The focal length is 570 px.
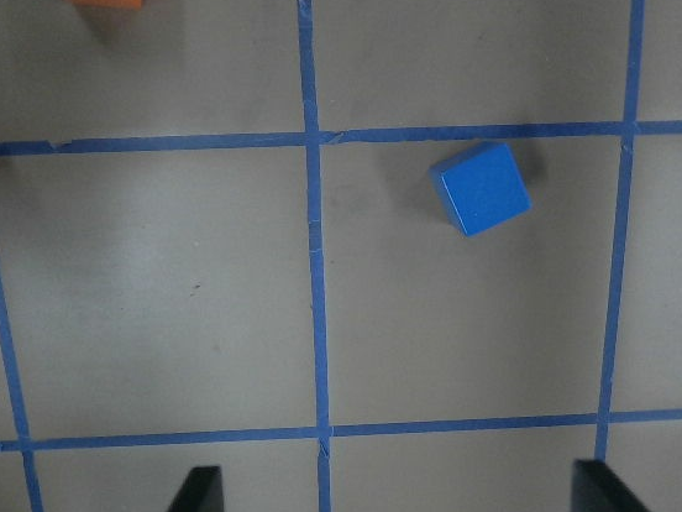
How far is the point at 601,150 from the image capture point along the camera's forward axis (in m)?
0.43

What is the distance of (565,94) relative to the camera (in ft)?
1.39

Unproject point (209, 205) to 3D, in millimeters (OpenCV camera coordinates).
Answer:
(-99, -38, 436)

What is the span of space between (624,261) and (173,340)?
14.34 inches

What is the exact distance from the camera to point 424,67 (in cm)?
41.7

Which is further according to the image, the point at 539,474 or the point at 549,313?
the point at 539,474

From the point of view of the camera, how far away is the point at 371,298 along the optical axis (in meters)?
0.46

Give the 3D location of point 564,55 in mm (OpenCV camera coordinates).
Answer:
(162, -146, 418)

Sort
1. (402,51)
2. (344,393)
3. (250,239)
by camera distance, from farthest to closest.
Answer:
(344,393)
(250,239)
(402,51)

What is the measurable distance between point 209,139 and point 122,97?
67 millimetres

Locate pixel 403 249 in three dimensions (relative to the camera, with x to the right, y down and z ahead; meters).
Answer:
(0.049, -0.005, 0.447)

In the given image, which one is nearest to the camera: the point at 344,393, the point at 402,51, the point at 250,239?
the point at 402,51

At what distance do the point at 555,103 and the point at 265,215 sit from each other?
9.13 inches

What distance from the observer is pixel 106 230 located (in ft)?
1.44

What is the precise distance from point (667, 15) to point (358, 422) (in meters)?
0.39

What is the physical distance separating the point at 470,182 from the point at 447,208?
41 millimetres

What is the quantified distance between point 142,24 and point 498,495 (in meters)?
0.47

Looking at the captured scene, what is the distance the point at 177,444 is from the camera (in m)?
0.48

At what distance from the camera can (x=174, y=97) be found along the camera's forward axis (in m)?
0.42

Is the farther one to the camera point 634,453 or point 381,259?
point 634,453

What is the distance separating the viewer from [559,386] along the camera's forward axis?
0.48m

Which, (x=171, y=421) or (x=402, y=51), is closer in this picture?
(x=402, y=51)

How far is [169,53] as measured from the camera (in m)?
0.41
